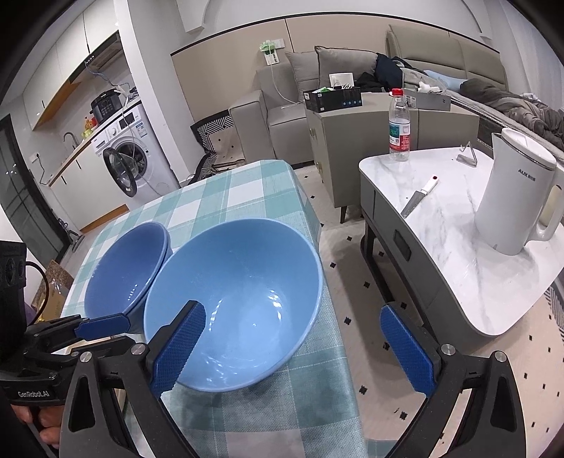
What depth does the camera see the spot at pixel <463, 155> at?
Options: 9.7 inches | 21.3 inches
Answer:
21.3 inches
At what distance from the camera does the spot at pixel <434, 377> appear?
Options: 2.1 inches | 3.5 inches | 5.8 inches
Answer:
2.1 inches
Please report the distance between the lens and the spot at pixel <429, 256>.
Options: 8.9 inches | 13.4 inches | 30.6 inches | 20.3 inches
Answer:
13.4 inches
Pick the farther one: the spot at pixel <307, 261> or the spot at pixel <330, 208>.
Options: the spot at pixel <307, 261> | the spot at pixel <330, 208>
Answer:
the spot at pixel <330, 208>
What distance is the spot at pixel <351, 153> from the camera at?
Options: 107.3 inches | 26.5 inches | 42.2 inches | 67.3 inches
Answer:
26.5 inches
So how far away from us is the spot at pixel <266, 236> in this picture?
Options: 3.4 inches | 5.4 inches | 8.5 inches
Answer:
8.5 inches
